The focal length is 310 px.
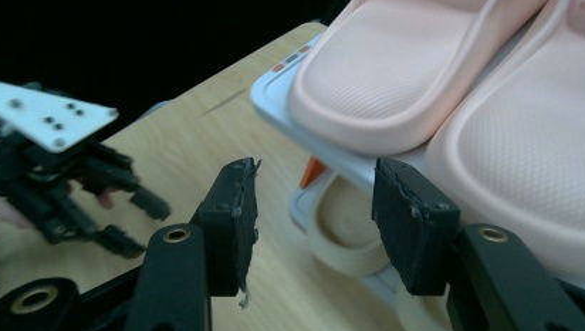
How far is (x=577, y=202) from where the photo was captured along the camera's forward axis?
12.2 centimetres

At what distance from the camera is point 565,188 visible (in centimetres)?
12.6

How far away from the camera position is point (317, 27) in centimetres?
56.7

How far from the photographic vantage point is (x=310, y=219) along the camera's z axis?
0.889 feet

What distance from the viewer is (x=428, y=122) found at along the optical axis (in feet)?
0.527

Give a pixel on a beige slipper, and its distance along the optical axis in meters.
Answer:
[345,223], 0.282 meters

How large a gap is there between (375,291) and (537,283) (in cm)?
24.1

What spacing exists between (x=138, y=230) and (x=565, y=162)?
386mm

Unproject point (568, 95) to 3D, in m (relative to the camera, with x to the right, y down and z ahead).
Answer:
(0.139, -0.035, 0.155)

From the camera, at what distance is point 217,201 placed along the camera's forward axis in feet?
0.252

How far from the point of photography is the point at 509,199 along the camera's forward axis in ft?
0.450

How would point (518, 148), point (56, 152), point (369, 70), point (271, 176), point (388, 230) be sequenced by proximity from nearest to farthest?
point (388, 230) → point (518, 148) → point (369, 70) → point (56, 152) → point (271, 176)

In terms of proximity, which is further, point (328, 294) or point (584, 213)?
point (328, 294)

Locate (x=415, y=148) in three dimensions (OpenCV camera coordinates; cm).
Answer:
(6.7, -0.9, 16.9)

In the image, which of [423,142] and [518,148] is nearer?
[518,148]

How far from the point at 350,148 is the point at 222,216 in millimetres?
108

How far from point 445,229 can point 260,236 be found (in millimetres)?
279

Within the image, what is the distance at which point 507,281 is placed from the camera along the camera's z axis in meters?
0.056
